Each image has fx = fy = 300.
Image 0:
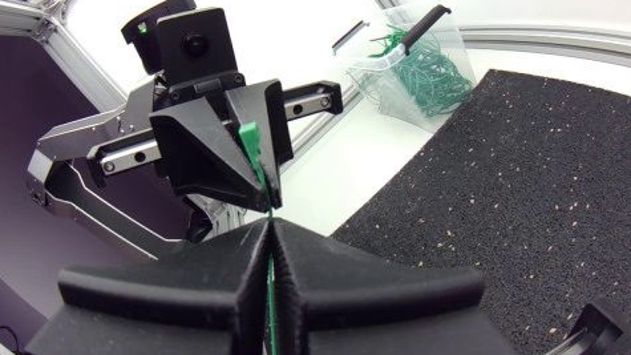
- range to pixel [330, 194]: 23.2 in.
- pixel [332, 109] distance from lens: 7.8 in.
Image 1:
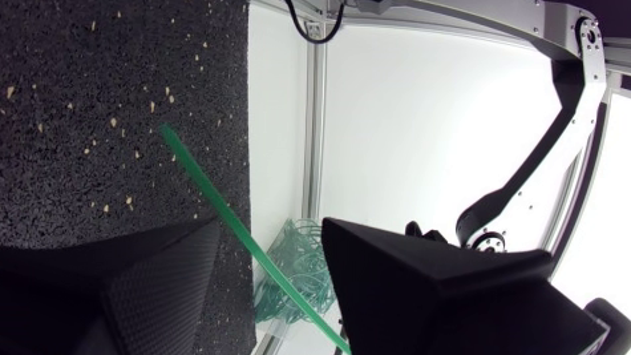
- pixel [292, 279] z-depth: 18.9 in.
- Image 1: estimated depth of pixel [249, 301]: 18.1 in.
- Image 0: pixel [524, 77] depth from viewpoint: 15.6 in.
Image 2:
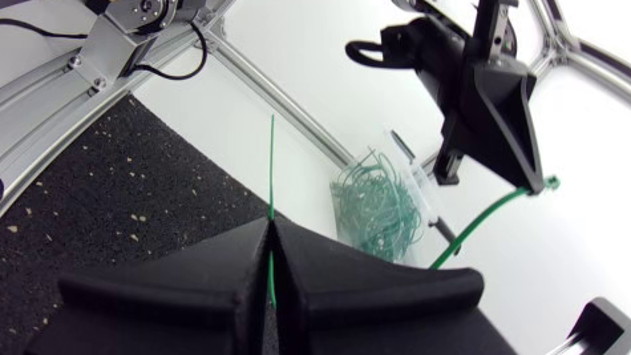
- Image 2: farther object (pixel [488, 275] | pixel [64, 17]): Pixel [488, 275].
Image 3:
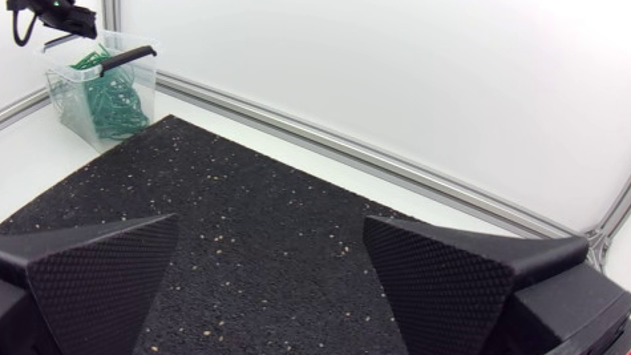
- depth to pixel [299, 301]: 12.9 in.
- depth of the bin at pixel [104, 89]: 15.4 in.
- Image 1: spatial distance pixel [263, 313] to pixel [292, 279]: 3.8 in.
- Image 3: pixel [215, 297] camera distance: 12.1 in.
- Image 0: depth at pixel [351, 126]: 28.4 in.
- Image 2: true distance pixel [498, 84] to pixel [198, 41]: 23.2 in.
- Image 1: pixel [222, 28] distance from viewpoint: 10.2 in.
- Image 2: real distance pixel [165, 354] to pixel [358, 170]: 23.9 in.
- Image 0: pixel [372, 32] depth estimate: 24.9 in.
